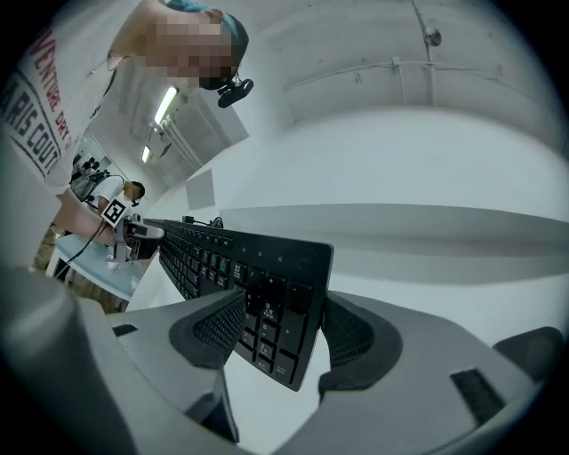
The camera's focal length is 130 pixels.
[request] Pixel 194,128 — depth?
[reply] 195.0 centimetres.
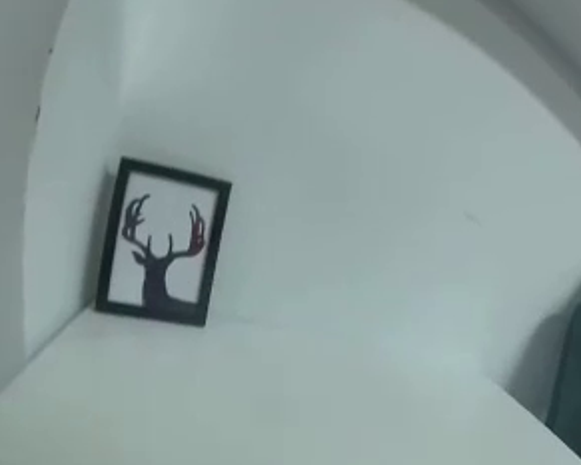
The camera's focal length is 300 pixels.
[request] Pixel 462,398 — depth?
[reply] 41.2 centimetres.
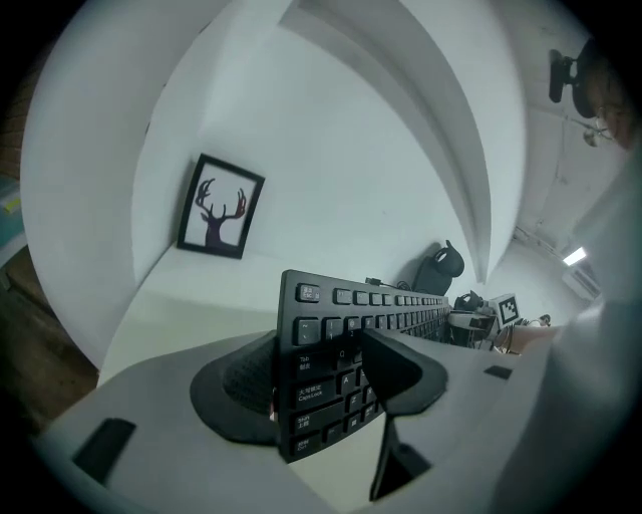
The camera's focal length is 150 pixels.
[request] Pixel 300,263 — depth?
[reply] 47.7 centimetres.
